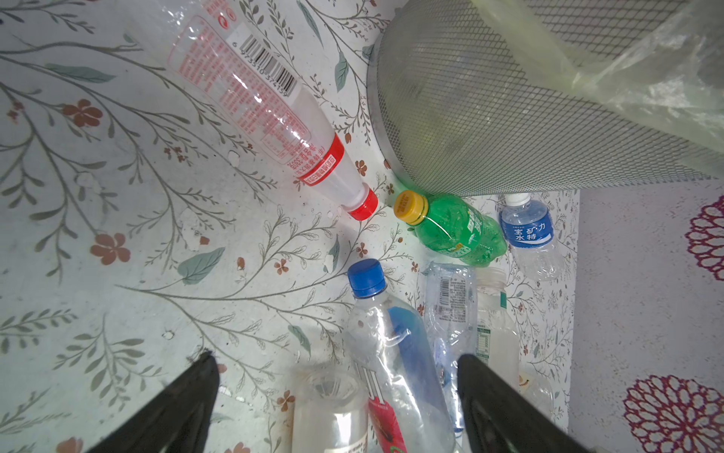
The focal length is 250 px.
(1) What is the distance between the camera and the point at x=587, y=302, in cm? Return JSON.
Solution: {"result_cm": 63.2}
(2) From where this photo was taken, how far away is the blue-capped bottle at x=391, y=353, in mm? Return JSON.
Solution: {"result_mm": 200}
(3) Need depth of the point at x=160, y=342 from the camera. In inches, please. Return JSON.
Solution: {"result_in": 6.4}
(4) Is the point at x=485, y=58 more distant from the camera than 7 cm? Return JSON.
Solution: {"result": true}
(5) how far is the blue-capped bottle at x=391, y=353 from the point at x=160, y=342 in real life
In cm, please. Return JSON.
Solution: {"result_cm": 16.2}
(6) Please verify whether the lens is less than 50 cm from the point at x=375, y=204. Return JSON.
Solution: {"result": true}
